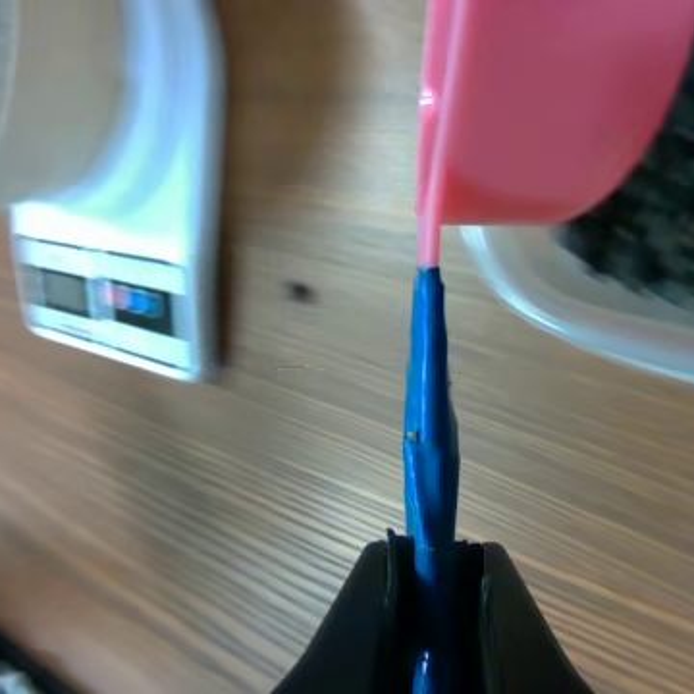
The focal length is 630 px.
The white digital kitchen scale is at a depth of 32.5 centimeters.
